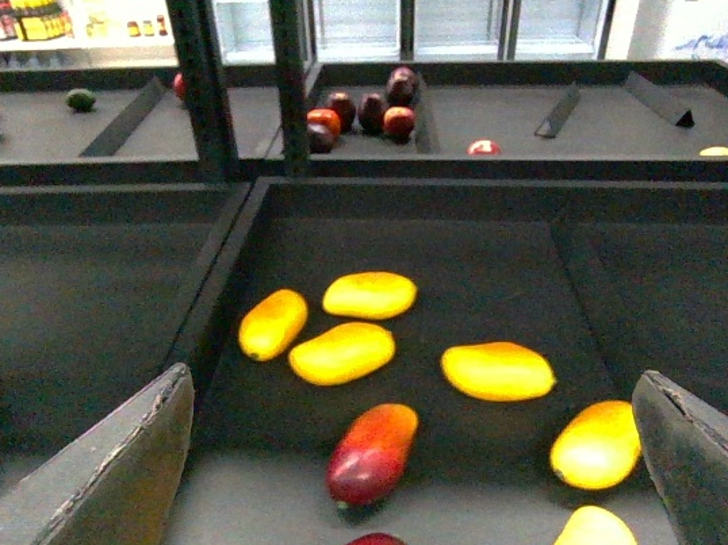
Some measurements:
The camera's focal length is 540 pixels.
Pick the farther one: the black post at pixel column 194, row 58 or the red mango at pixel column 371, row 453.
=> black post
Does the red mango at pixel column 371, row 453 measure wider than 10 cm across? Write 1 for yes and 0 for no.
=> 0
